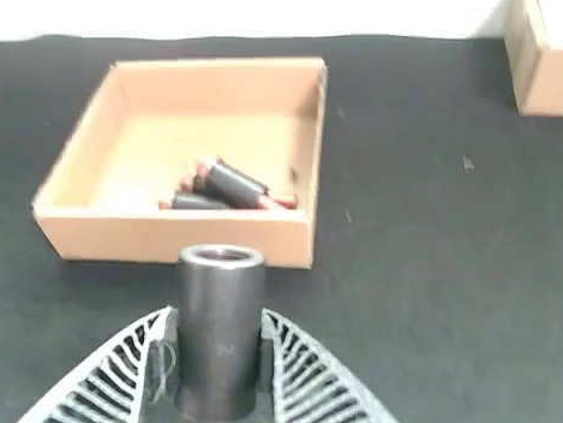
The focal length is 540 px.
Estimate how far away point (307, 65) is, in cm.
37.6
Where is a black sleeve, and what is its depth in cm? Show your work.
Location: (222, 284)
Edges: (219, 422), (222, 245)
Span in pixels = sqrt((222 - 219)^2 + (422 - 245)^2) = 177 px
Real span ≈ 4.0 cm
Depth = focal length * real span / span in pixels = 540 * 4.0 / 177 = 12.2 cm
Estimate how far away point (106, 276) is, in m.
0.330
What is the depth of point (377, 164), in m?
0.365
